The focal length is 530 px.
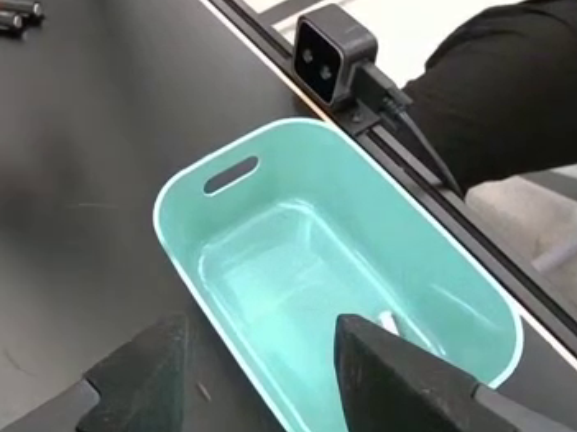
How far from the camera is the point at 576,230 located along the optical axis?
3.919 feet

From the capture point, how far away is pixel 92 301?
0.928 ft

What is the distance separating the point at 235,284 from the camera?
0.29 m

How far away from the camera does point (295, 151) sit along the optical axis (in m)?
0.29

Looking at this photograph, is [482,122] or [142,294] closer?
[142,294]

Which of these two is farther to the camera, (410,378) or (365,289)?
(365,289)

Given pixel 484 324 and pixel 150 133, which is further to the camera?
pixel 150 133

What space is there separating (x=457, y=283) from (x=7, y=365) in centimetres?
22.8

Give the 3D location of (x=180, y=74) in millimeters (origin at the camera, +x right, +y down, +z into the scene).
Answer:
(-79, -101, 381)

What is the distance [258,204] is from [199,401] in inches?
4.45

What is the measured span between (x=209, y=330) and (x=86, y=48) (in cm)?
24.8

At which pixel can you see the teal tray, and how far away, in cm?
[227, 303], 28.3 cm

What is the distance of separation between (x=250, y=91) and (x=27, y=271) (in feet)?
0.63

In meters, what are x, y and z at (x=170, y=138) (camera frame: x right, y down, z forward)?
(-0.079, -0.051, 0.349)

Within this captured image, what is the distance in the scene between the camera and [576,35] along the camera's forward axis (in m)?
0.68

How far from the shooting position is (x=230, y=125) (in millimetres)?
357

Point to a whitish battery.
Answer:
(392, 329)

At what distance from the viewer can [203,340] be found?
10.79 inches

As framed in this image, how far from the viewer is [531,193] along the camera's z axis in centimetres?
132.2
